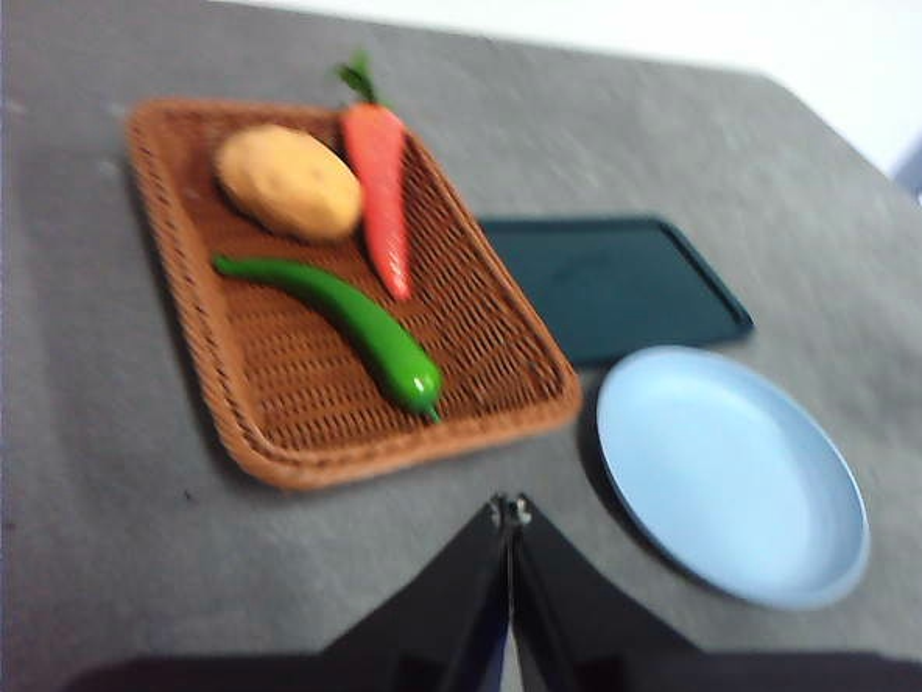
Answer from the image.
- Please report the distance between the fingertips and the carrot. Use cm. Answer in JSON.
- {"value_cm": 38.0}
- Lateral offset direction of the potato relative to the TCP: left or right? Answer in JSON.
- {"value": "left"}
- how far forward must the claw go to be level with the potato
Use cm. Answer in JSON.
- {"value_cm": 32.8}
- Is the gripper going to be short of the pepper even after moving 58cm in the direction it points? Answer in JSON.
- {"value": false}
- am I lined up on the pepper to within 5cm
Answer in JSON.
- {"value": false}
- Would the jaws have to travel up or down in the wrist-cam image to be aimed directly at the potato? Answer in JSON.
- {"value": "up"}
